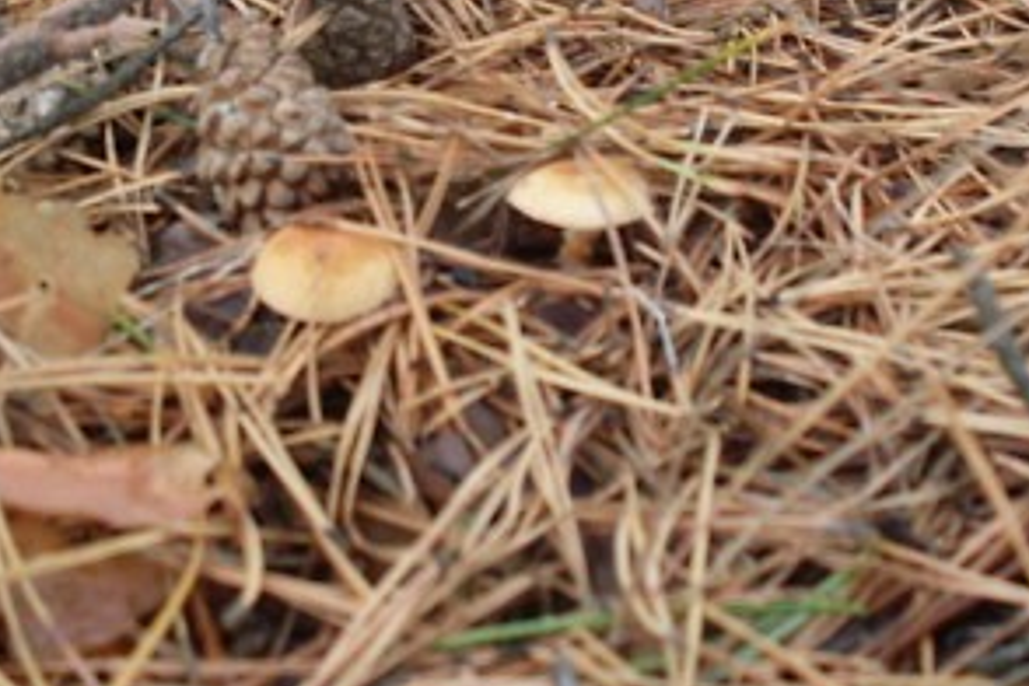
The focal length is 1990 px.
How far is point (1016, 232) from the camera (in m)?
0.412
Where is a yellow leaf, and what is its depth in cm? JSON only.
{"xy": [33, 264], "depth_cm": 39.0}
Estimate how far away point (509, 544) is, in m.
0.362
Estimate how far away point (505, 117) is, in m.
0.437
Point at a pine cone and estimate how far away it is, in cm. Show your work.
Location: (267, 131)
Edges: (250, 19), (278, 222)
Size in pixels = √((278 − 250)² + (222 − 19)²) = 205 px
True size ≈ 4.3 cm
Distance from the camera = focal length × true size / size in pixels = 1990 × 4.3 / 205 = 41.7 cm
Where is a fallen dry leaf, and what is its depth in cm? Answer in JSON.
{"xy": [57, 474], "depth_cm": 35.5}
